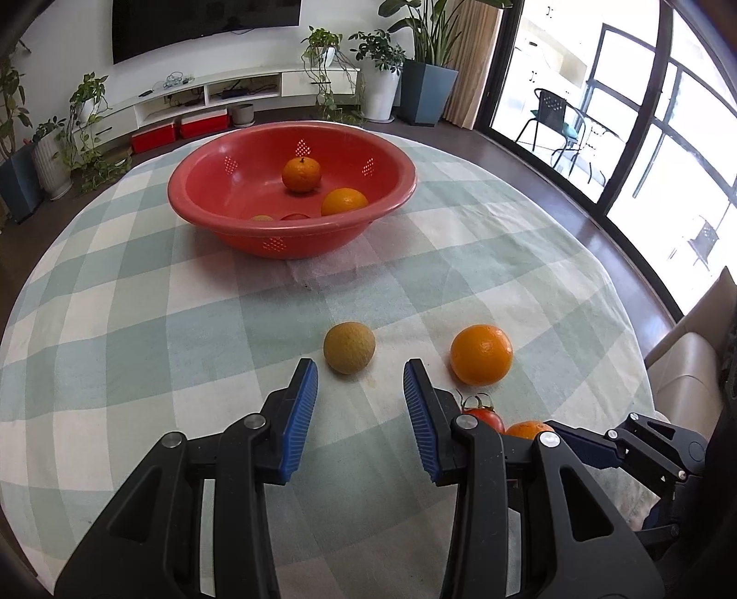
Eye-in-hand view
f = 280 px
Find which of the spot at pixel 262,131 and the spot at pixel 202,252 lies farther from the camera.
Answer:
The spot at pixel 262,131
Estimate, in the real 3D scene, the distance from the spot at pixel 143,449 to the spot at pixel 262,131. Use cm.
Answer:
28.9 centimeters
Give me the range from the camera to the spot at pixel 589,273. Use cm.
Answer:
24.5 centimeters
Tell me how far into the scene the spot at pixel 156,387 sits, measured from the camera. Use cm.
Answer:
12.9 centimeters
what depth is the spot at pixel 143,449 at
Use cm.
Answer:
10.4 centimeters
The spot at pixel 379,294: more than 10 centimeters from the lens or not? Reply YES or NO.
Answer:
YES
How far is the spot at pixel 156,387 from the spot at pixel 567,413? Use cm.
Answer:
26.7 centimeters
